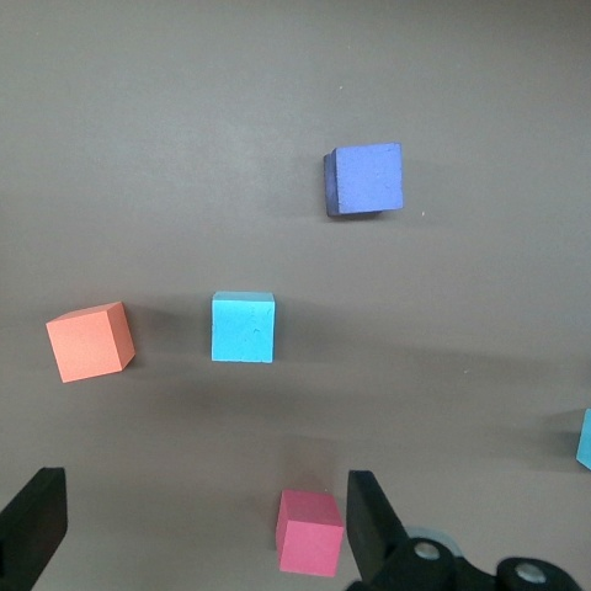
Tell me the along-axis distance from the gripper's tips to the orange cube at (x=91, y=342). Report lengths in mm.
283
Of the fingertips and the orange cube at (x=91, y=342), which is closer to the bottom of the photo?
The fingertips.
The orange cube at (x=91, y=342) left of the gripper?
Yes.
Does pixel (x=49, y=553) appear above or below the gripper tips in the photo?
Below.
